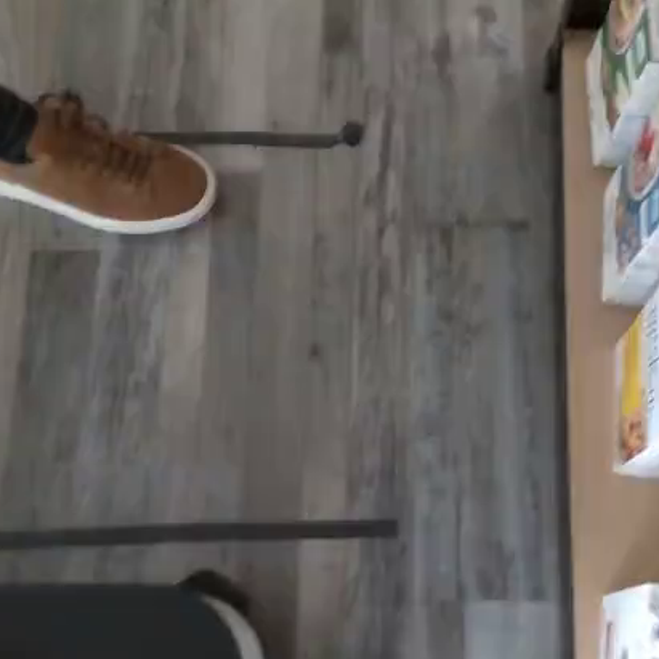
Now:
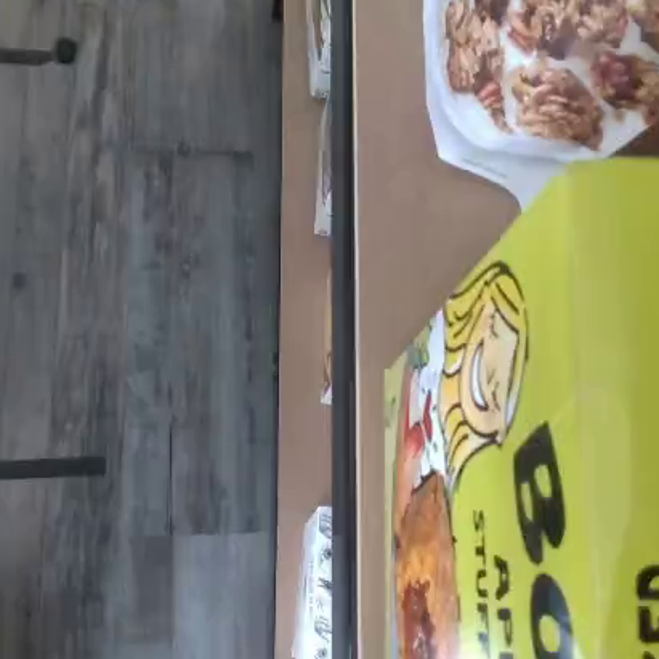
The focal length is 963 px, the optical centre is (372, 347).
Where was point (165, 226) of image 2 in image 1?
[447, 296]
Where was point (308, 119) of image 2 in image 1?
[592, 187]
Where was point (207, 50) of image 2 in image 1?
[482, 126]
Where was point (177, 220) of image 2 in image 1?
[457, 290]
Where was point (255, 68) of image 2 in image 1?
[529, 140]
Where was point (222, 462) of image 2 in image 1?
[508, 528]
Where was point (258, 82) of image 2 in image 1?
[532, 154]
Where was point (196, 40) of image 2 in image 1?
[471, 117]
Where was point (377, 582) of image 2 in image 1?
out of view
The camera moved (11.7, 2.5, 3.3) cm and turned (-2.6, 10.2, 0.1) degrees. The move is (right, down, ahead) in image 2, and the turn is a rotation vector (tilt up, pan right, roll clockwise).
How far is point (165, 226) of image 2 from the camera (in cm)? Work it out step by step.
Same point in image 1: (447, 296)
Lens distortion: small
Corrected for the turn = (447, 296) rotated by (2.6, -10.2, -0.1) degrees = (275, 252)
Parallax in x = 275 − 165 = 110 px
Pixels from centre = 275 − 372 = -97 px
Depth = (focal length × move right − pixels from centre × move ahead) ÷ parallax = (963 × 11.7 − (-97) × 3.3) ÷ 110 = (11267.1 − (-320.1)) ÷ 110 = 11587.2 ÷ 110 = 105.3 cm
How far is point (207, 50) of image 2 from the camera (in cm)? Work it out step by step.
Same point in image 1: (482, 126)
Lens distortion: small
Corrected for the turn = (482, 126) rotated by (2.6, -10.2, -0.1) degrees = (310, 80)
Parallax in x = 310 − 207 = 103 px
Pixels from centre = 310 − 372 = -62 px
Depth = (focal length × move right − pixels from centre × move ahead) ÷ parallax = (963 × 11.7 − (-62) × 3.3) ÷ 103 = (11267.1 − (-204.6)) ÷ 103 = 11471.7 ÷ 103 = 111.4 cm
